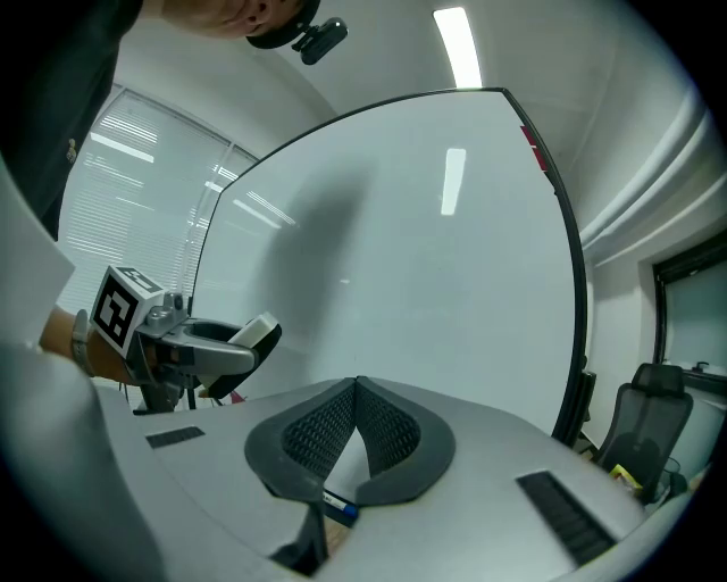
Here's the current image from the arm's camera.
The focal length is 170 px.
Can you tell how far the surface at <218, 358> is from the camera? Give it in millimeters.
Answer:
about 137 millimeters
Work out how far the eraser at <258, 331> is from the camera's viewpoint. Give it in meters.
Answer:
about 0.168 meters
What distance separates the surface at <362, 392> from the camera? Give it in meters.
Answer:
about 0.088 meters
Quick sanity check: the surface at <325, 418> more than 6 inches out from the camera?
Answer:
no
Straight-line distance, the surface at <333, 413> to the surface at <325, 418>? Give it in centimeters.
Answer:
about 0.7 centimeters
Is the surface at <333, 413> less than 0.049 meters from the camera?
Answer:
no
